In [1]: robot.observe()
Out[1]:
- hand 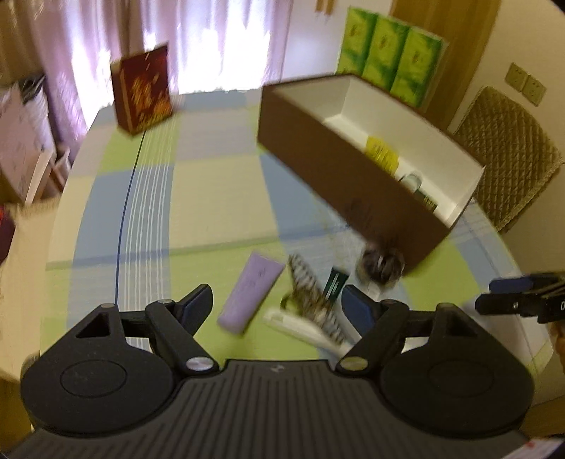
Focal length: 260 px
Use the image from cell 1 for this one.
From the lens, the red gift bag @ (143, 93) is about 39 centimetres away.
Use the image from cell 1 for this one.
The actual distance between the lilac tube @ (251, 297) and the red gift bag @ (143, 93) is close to 40 centimetres.
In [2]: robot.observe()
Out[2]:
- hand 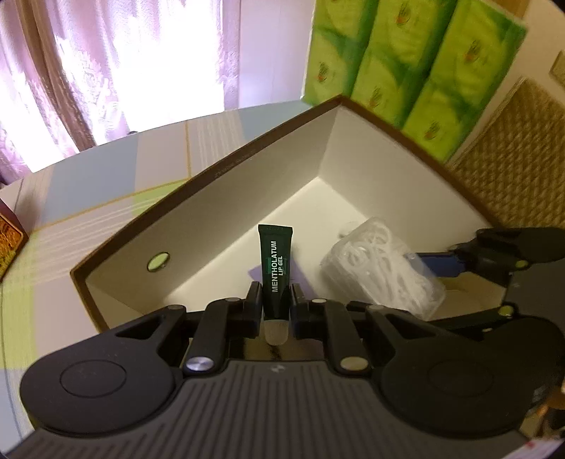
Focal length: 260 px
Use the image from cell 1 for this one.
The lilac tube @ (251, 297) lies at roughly 27 centimetres from the camera.
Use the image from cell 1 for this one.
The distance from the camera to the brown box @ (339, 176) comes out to 35 centimetres.
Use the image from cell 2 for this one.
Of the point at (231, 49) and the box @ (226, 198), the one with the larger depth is the point at (231, 49).
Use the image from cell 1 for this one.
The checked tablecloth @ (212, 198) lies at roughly 37 centimetres from the camera.
